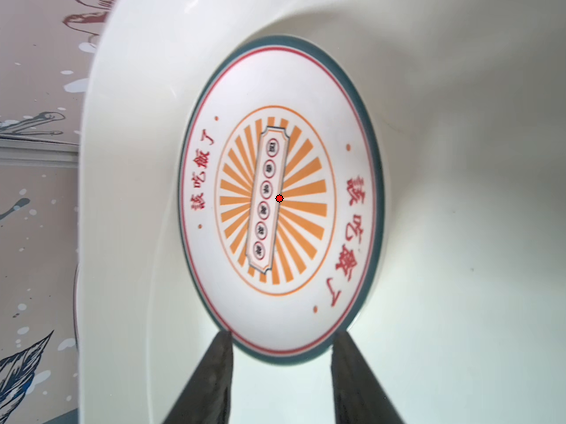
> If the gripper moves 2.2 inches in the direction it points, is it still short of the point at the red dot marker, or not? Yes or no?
yes
